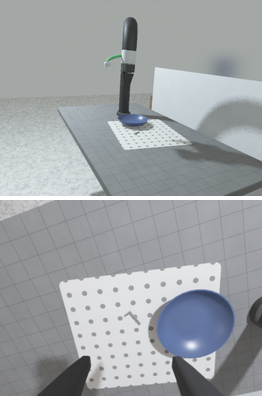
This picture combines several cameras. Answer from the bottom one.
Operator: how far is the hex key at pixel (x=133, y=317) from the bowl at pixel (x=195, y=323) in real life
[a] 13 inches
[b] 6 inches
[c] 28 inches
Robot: [b]
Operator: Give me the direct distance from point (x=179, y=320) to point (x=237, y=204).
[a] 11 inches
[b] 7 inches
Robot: [a]
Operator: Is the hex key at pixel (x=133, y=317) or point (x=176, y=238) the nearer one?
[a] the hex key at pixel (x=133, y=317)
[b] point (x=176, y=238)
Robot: [b]
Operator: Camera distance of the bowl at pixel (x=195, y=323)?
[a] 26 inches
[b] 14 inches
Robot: [b]
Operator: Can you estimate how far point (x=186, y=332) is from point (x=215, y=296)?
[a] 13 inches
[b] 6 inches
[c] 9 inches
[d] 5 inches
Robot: [d]
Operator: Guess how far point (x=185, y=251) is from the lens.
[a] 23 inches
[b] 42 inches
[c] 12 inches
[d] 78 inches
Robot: [c]
